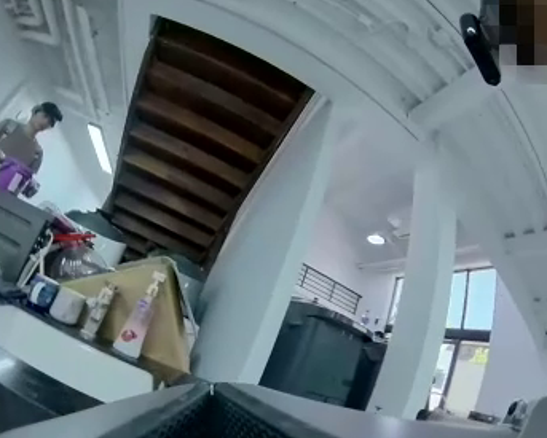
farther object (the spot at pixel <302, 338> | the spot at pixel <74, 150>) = spot at pixel <74, 150>
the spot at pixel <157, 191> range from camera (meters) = 2.2
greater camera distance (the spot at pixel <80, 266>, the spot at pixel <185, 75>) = spot at pixel <185, 75>
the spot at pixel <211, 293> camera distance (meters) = 2.1
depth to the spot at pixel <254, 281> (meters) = 1.4
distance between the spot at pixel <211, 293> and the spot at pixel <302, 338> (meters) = 1.2
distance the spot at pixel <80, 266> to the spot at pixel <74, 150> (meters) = 3.2
